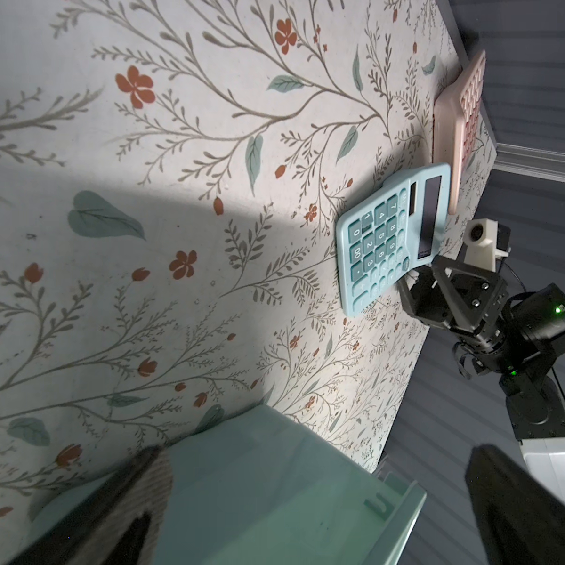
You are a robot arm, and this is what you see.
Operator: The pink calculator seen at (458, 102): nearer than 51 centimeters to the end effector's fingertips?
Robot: Yep.
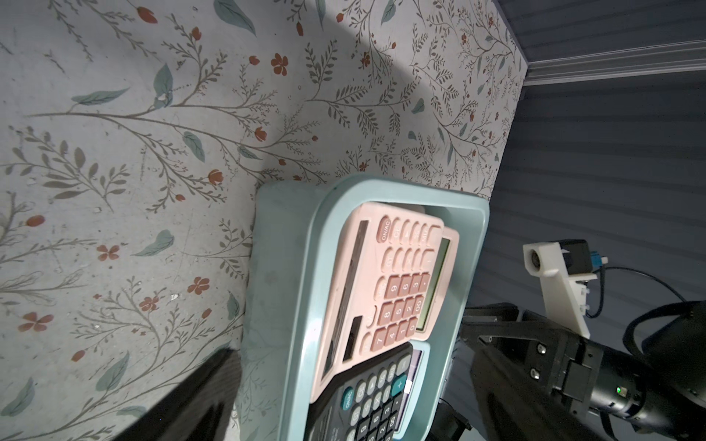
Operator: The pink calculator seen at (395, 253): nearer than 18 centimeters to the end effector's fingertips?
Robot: Yep.
